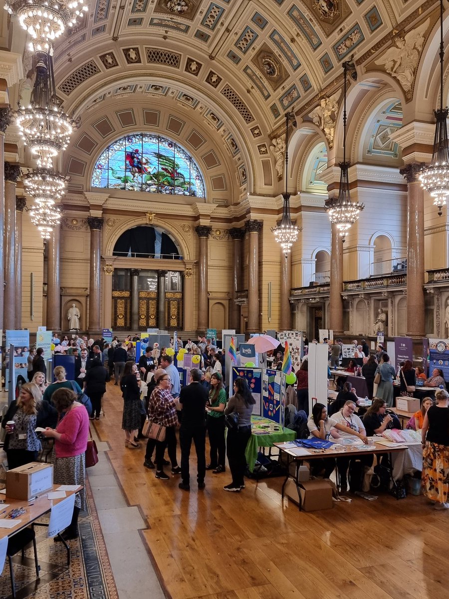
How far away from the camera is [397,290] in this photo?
15.3m

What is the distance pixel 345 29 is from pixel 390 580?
17.3 metres

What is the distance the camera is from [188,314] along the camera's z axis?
84.4 ft

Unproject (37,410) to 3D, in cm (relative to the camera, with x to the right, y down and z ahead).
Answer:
(-203, 120, 488)

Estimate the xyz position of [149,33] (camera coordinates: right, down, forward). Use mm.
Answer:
(-3345, -11837, 19984)

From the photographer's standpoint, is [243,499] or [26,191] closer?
[243,499]

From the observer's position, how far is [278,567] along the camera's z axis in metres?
3.85

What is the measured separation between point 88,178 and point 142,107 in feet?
16.7

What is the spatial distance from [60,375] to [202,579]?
3149 mm

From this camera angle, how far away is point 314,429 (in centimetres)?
568

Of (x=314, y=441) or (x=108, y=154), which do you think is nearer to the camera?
(x=314, y=441)

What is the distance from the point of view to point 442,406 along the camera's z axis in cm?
507

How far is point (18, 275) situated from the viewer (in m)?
16.6

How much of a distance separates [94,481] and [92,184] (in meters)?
21.1

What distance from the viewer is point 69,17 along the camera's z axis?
6.29 metres

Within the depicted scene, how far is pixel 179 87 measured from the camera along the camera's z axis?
73.6ft

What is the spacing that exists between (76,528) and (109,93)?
2264 centimetres

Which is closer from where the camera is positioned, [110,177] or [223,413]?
[223,413]

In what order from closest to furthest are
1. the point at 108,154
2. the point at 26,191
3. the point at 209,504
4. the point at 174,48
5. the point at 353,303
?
1. the point at 209,504
2. the point at 26,191
3. the point at 353,303
4. the point at 174,48
5. the point at 108,154

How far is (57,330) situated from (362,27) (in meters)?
17.4

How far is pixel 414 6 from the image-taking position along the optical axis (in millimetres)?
13211

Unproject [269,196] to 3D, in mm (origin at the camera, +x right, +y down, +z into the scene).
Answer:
(2313, -5311, 23234)

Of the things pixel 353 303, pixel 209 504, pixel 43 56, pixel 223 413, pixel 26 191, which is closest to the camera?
pixel 209 504
